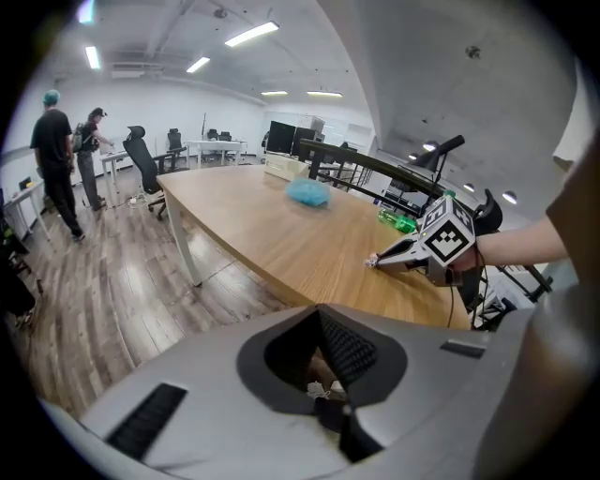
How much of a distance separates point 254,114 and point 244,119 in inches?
20.16

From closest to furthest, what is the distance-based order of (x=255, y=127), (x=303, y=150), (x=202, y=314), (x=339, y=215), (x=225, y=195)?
1. (x=225, y=195)
2. (x=339, y=215)
3. (x=202, y=314)
4. (x=303, y=150)
5. (x=255, y=127)

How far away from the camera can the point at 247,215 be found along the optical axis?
13.48 inches

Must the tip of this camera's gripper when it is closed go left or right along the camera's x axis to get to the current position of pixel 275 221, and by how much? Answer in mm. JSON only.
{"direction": "left", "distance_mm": 94}

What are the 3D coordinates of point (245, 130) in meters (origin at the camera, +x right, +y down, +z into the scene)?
(-2.513, -4.148, 4.518)

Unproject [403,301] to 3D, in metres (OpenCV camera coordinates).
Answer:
(0.183, 0.127, 0.229)

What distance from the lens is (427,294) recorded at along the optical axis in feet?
0.84

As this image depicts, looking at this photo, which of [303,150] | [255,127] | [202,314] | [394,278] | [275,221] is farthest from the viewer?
[255,127]

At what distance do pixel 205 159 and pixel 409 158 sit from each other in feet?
22.92

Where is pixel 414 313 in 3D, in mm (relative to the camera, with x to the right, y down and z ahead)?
(198, 146, 208)

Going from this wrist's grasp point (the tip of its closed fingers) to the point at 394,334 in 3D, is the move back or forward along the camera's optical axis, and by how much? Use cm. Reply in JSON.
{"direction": "back", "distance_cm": 5.5}

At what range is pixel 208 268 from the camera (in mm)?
942

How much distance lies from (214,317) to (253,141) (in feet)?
21.13

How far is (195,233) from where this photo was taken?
1180 millimetres

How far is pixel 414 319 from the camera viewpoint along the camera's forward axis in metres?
0.20

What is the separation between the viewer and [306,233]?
1.119 feet

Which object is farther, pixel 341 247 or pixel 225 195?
pixel 225 195

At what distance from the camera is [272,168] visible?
2.464ft

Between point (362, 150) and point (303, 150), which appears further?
point (362, 150)

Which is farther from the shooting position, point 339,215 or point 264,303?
point 264,303

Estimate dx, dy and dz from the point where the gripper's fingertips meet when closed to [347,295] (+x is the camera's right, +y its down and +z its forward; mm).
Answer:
(55, 45, 107)

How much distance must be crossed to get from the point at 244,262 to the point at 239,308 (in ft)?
2.48

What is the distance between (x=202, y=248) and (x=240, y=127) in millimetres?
5628

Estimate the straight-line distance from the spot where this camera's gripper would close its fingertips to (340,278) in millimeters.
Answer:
147

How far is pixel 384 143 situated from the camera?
4.19 meters

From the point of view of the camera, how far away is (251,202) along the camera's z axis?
1.354 feet

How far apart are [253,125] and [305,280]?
265.19 inches
